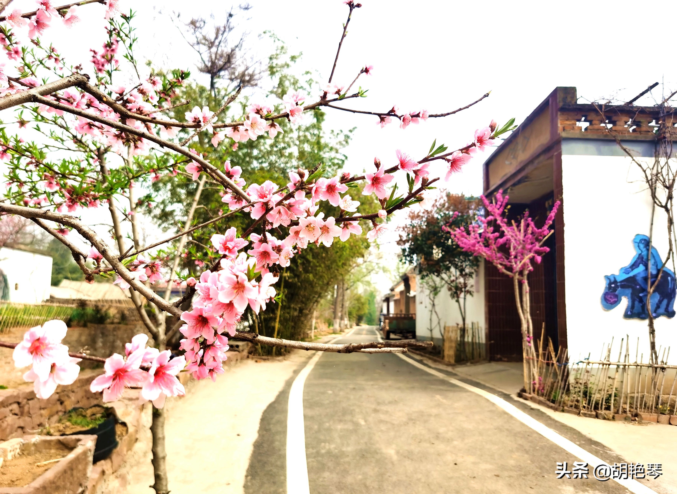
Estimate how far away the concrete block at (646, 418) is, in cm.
553.5
